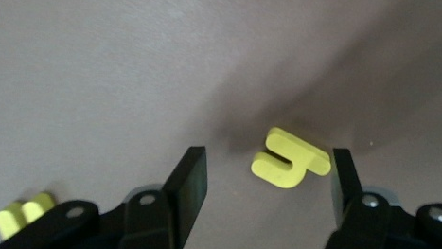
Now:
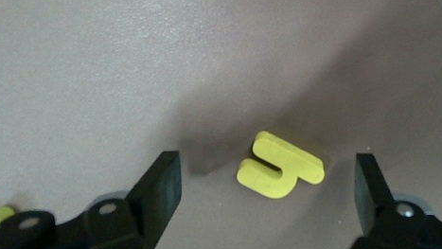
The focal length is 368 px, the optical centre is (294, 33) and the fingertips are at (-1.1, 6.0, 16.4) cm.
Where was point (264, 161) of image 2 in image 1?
[276, 154]
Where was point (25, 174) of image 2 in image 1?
[59, 164]
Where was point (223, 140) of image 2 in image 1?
[241, 135]
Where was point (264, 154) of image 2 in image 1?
[276, 148]
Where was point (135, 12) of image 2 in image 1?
[159, 19]
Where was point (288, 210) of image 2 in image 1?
[298, 199]
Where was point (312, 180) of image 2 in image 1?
[320, 172]
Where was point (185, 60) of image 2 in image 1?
[204, 62]
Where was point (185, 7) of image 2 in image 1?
[205, 14]
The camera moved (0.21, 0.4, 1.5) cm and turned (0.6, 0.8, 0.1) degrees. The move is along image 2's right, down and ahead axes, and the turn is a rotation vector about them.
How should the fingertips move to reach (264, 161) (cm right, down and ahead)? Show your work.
Same point in image 1: (276, 154)
Lens distortion: small
With the camera's turn undone = (276, 154) rotated by (-0.6, -0.8, -0.1) degrees = (271, 158)
Shift in x = 271 - 264 = 7 px, too small to triangulate
Depth by eye ≈ 16.3 cm
Right of the camera = (x - centre x) · depth / focal length = (264 - 294) · 16.3 / 368 = -1.3 cm
Down from the camera = (y - centre y) · depth / focal length = (161 - 33) · 16.3 / 368 = 5.7 cm
From the fingertips = (right, down, depth) - fingertips = (-1.3, 5.7, 16.3) - (-1.1, 6.0, 16.4) = (-0.2, -0.3, -0.1) cm
Between the fingers? yes
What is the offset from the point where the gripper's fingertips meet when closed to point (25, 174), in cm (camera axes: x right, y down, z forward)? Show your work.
Same point in image 1: (59, 164)
Lens distortion: small
With the camera's turn undone = (59, 164) rotated by (-0.6, -0.8, -0.1) degrees = (51, 170)
Shift in x = 51 - 25 = 26 px
Pixels from centre = 51 - 294 = -243 px
Depth = (focal length · move right - pixels from centre · move ahead) / shift = (368 · 0.21 - (-243) · 1.5) / 26 = (77.28 - (-364.5)) / 26 = 441.78 / 26 = 17.0 cm
Right of the camera ≈ -12.6 cm
Down from the camera ≈ 6.6 cm
From the fingertips = (right, down, depth) - fingertips = (-12.6, 6.6, 17.0) - (-1.1, 6.0, 16.4) = (-11.5, 0.6, 0.6) cm
Between the fingers? no
